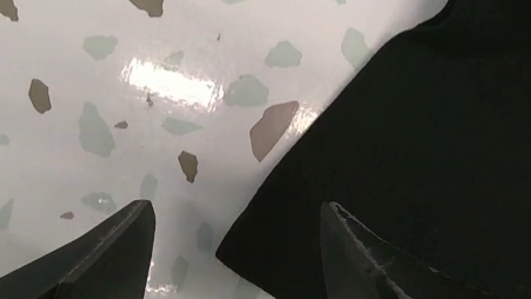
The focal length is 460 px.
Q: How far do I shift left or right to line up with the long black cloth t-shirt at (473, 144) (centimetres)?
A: right by 9.4 centimetres
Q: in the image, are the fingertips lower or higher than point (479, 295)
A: higher
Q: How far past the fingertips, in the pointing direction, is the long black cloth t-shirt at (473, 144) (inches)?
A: 1.5 inches
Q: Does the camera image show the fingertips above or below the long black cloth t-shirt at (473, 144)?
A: below
